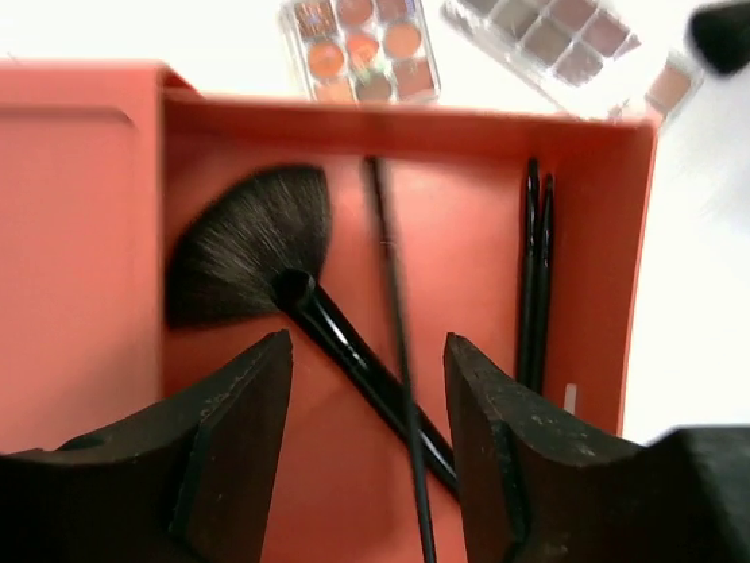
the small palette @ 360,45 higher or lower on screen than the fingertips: Higher.
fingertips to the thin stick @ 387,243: 6.0 cm.
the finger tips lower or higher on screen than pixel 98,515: Higher.
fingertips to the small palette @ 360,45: 18.6 cm.
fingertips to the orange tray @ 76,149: 9.2 cm.
